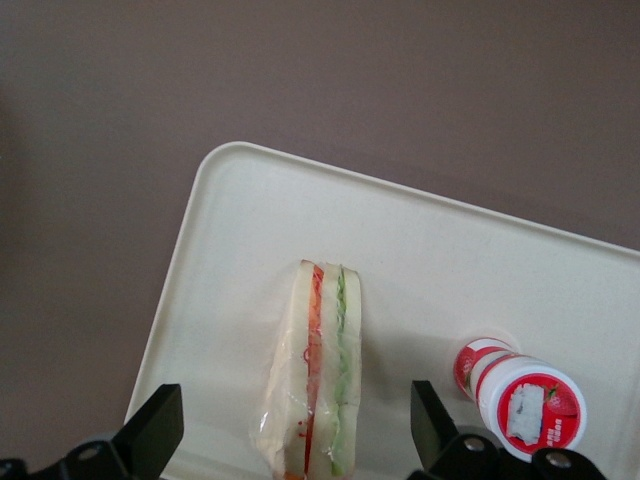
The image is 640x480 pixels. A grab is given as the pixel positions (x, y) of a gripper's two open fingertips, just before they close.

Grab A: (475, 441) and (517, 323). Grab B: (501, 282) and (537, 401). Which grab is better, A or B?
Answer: A

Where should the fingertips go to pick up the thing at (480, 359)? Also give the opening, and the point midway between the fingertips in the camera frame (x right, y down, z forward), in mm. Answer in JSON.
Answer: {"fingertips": [[475, 436], [546, 343]], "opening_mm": 73, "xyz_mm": [118, 90, 241]}

